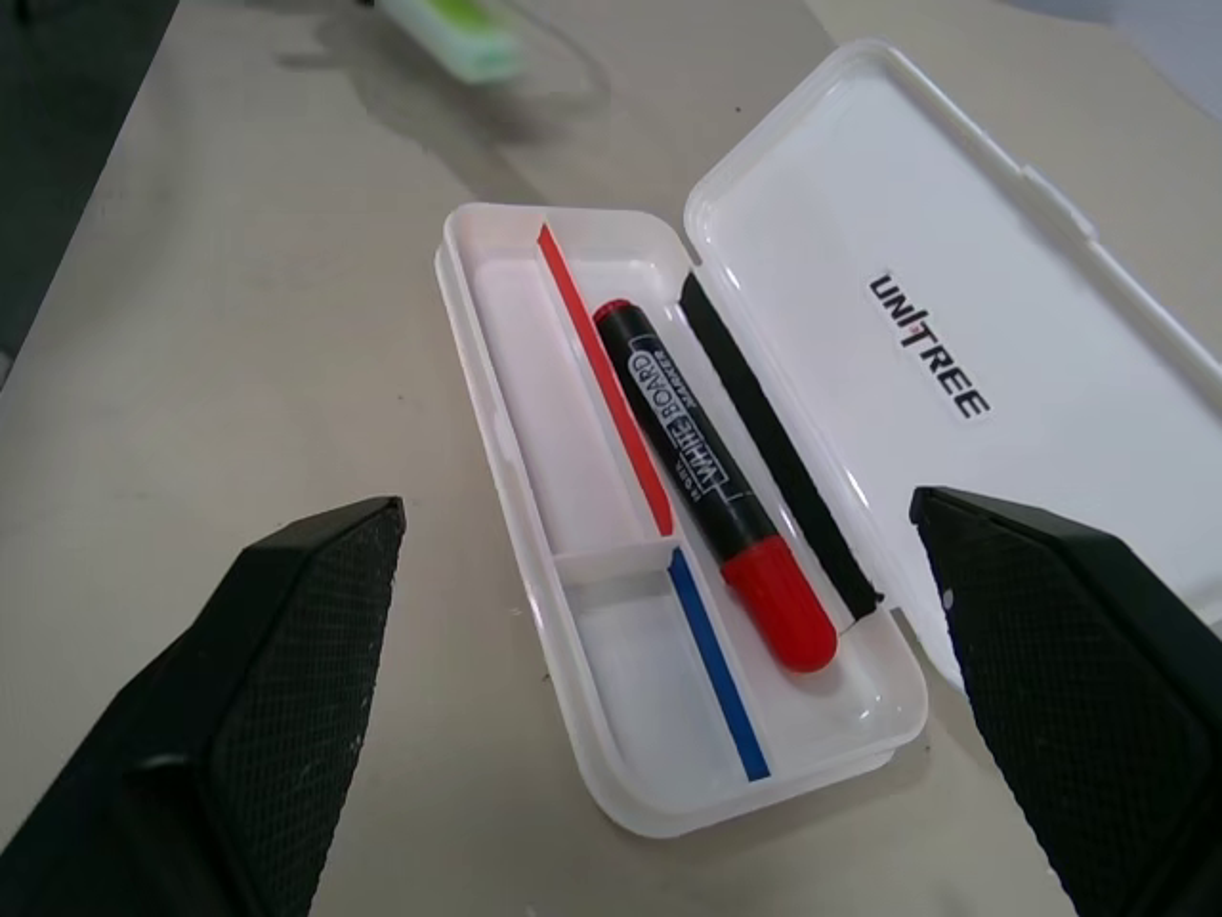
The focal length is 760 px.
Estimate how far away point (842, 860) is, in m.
0.17
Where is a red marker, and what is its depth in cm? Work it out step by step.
Location: (757, 562)
Endpoints: (685, 501), (739, 471)
Apparent span = √((739 - 685)² + (501 - 471)²) = 62 px
Real span ≈ 1.7 cm
Depth = focal length · real span / apparent span = 760 · 1.7 / 62 = 20.8 cm
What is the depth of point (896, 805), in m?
0.18
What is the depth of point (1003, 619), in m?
0.08
